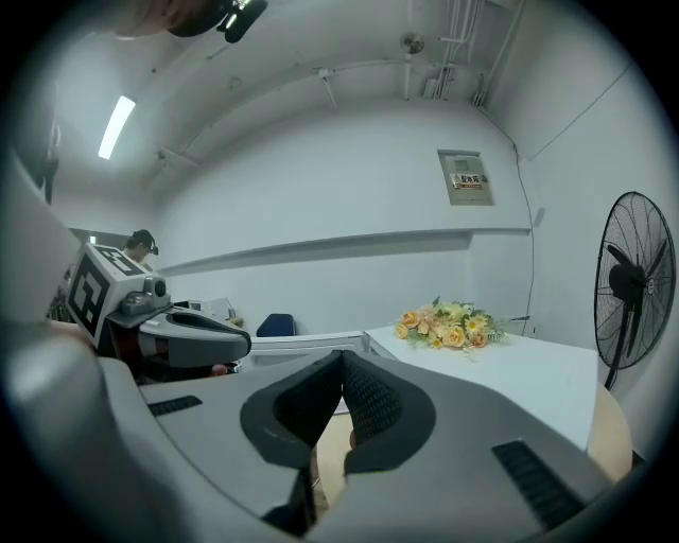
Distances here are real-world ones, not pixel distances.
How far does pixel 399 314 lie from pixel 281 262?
1217mm

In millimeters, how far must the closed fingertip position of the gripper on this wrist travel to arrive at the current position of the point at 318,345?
311

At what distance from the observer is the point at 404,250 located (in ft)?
4.31

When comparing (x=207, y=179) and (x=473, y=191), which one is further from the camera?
(x=207, y=179)

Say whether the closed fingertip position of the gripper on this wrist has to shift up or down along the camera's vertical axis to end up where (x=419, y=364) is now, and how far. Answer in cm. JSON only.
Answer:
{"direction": "down", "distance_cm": 9.9}

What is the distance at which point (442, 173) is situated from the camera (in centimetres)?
110.8

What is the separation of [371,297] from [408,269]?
0.40 metres

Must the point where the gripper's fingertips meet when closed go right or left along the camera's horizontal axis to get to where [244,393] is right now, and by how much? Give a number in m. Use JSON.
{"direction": "left", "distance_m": 0.030}

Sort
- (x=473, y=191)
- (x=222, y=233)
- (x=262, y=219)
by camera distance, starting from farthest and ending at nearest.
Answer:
(x=222, y=233) > (x=262, y=219) > (x=473, y=191)

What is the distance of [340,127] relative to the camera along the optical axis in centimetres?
129.3

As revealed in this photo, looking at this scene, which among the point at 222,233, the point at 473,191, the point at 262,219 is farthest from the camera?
the point at 222,233

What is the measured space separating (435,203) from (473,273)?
26.65 inches

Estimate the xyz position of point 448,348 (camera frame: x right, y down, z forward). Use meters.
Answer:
(0.203, 0.146, 0.255)

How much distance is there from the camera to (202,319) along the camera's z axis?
14.8 cm

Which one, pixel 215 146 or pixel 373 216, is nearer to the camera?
pixel 373 216

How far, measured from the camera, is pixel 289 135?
1.42 m

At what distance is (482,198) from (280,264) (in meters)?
1.97

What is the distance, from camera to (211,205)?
5.505 feet

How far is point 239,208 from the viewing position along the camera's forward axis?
1546mm

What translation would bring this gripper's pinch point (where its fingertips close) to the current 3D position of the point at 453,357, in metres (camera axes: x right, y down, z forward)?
(0.199, 0.094, 0.115)

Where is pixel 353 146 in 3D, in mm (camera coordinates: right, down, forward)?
(115, -1162, 1264)

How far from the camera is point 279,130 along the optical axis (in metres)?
1.45

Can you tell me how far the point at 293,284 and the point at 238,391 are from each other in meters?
1.54

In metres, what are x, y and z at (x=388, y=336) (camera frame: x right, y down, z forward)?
(0.113, 0.156, 0.360)

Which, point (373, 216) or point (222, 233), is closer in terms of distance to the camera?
point (373, 216)

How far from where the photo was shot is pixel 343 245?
56.01 inches

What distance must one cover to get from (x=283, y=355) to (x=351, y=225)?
1.10 metres
